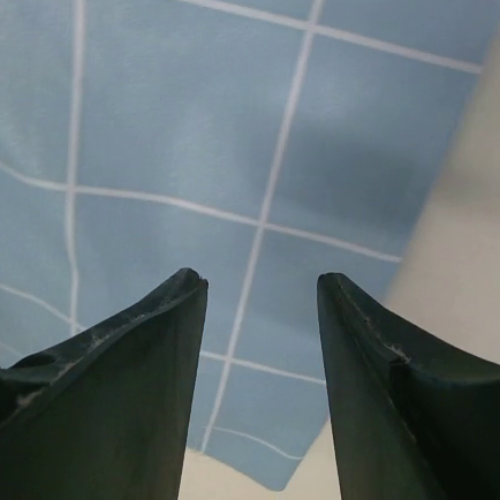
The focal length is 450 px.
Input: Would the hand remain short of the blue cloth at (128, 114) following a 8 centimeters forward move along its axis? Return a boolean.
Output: True
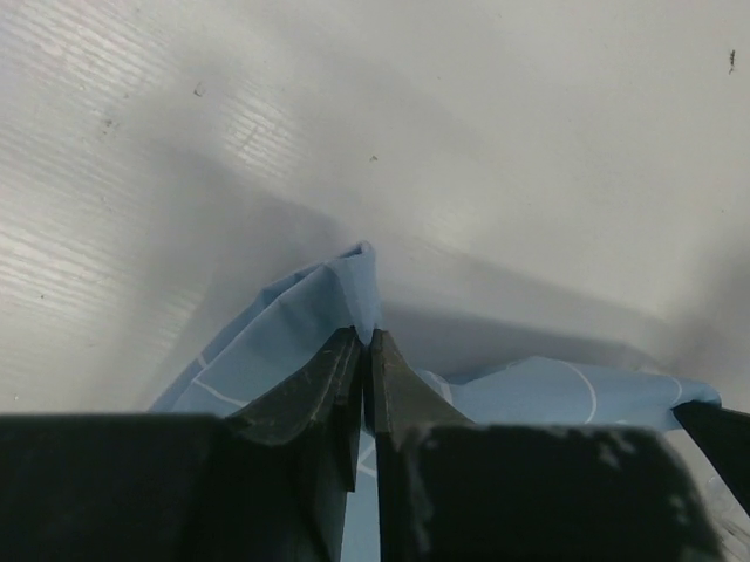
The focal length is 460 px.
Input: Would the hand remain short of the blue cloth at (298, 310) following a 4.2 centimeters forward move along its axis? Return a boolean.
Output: False
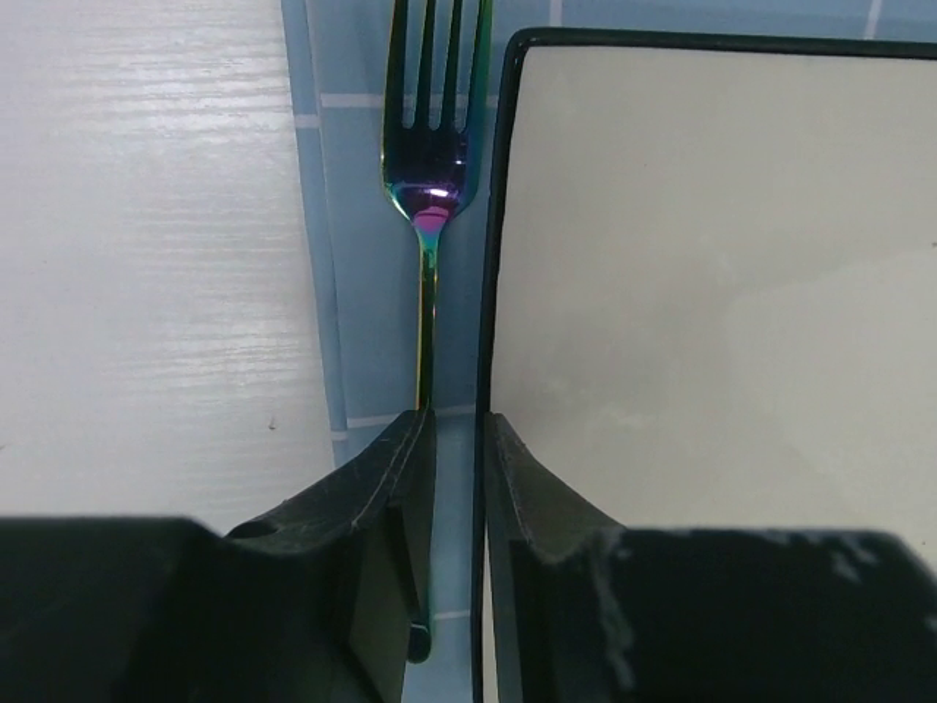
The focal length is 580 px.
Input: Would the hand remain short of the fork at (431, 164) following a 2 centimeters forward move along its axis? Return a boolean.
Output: True
